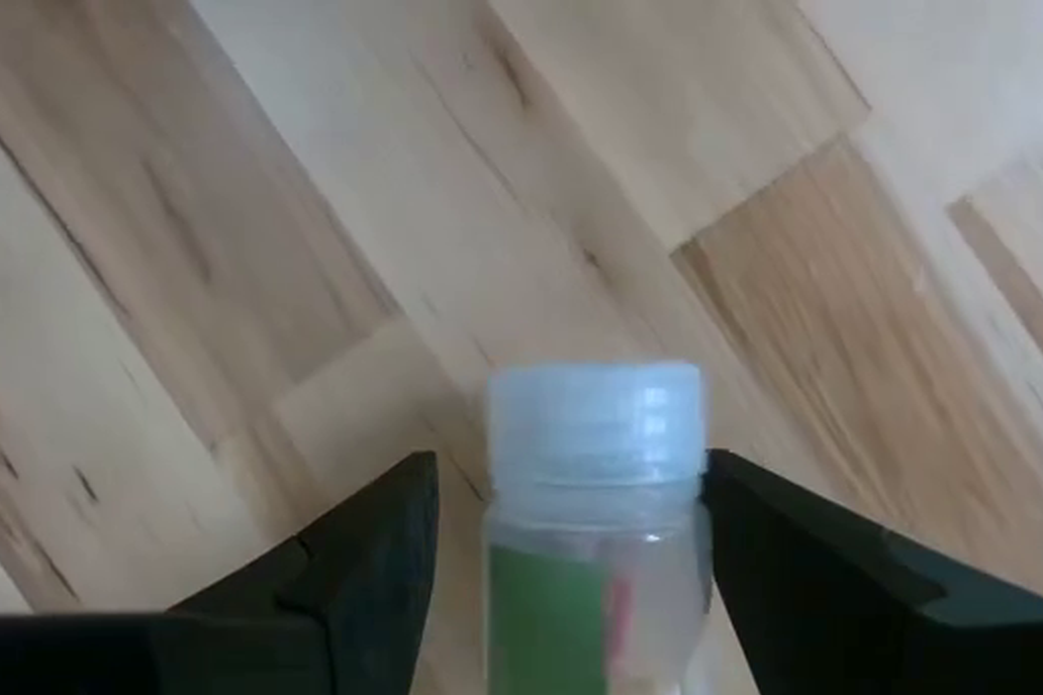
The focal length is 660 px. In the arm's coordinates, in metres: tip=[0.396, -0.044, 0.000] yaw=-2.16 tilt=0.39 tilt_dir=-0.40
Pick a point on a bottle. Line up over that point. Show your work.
Bottle: at (595, 516)
Spot straight below the gripper: (581, 473)
Gap right in the image ~ 0.001 m
Gap up in the image ~ -0.004 m
Image right, in the arm's axes = (cos(yaw), sin(yaw)) = (cos(-2.16), sin(-2.16)) = (-0.556, -0.831)
Image up, in the arm's axes = (-sin(yaw), cos(yaw)) = (0.831, -0.556)
Move = gap right * image right + gap up * image up = 0.001 * (-0.556, -0.831) + (-0.004) * (0.831, -0.556) = (-0.004, 0.001) m
New position = tip + move = (0.396, -0.044) + (-0.004, 0.001) = (0.392, -0.043) m
Length of the move = sqrt((-0.004)**2 + 0.001**2) = 0.004 m
Lined up to begin with (within 0.02 m)? 0.004 < 0.02, so yes
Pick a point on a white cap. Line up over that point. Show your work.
White cap: at (595, 423)
Spot straight below the gripper: (581, 473)
Gap right in the image ~ 0.002 m
Gap up in the image ~ 0.010 m
Image right, in the arm's axes = (cos(yaw), sin(yaw)) = (cos(-2.16), sin(-2.16)) = (-0.556, -0.831)
Image up, in the arm's axes = (-sin(yaw), cos(yaw)) = (0.831, -0.556)
Move = gap right * image right + gap up * image up = 0.002 * (-0.556, -0.831) + 0.010 * (0.831, -0.556) = (0.007, -0.007) m
New position = tip + move = (0.396, -0.044) + (0.007, -0.007) = (0.403, -0.051) m
Length of the move = sqrt(0.007**2 + (-0.007)**2) = 0.010 m
Lined up to begin with (within 0.02 m)? 0.010 < 0.02, so yes
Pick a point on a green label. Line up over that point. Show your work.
Green label: at (546, 588)
Spot straight below the gripper: (581, 473)
Gap right in the image ~ -0.005 m
Gap up in the image ~ -0.016 m
Image right, in the arm's axes = (cos(yaw), sin(yaw)) = (cos(-2.16), sin(-2.16)) = (-0.556, -0.831)
Image up, in the arm's axes = (-sin(yaw), cos(yaw)) = (0.831, -0.556)
Move = gap right * image right + gap up * image up = -0.005 * (-0.556, -0.831) + (-0.016) * (0.831, -0.556) = (-0.011, 0.013) m
New position = tip + move = (0.396, -0.044) + (-0.011, 0.013) = (0.385, -0.031) m
Length of the move = sqrt((-0.011)**2 + 0.013**2) = 0.017 m
Lined up to begin with (within 0.02 m)? 0.017 < 0.02, so yes
